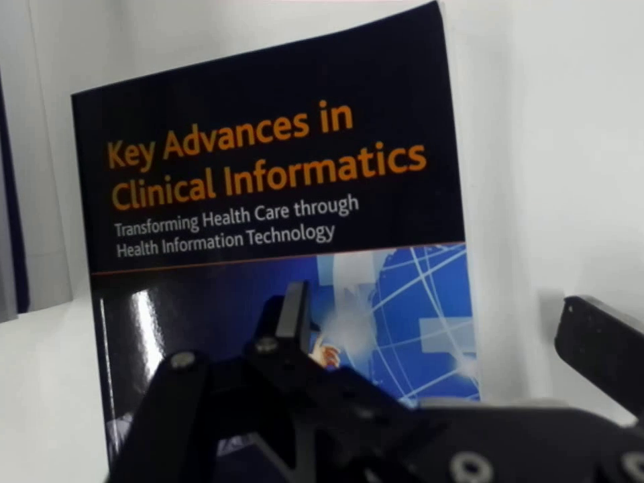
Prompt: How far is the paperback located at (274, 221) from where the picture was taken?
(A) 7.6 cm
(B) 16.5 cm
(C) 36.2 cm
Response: B

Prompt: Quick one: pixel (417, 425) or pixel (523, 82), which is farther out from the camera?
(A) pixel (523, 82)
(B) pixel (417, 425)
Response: A

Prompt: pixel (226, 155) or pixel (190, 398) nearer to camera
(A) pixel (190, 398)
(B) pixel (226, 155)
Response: A

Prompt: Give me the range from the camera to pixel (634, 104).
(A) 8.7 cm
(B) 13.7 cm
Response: B

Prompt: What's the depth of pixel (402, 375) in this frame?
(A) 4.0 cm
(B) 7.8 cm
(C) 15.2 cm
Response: C

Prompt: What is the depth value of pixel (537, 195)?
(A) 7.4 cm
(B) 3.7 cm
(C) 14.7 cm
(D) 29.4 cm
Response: C

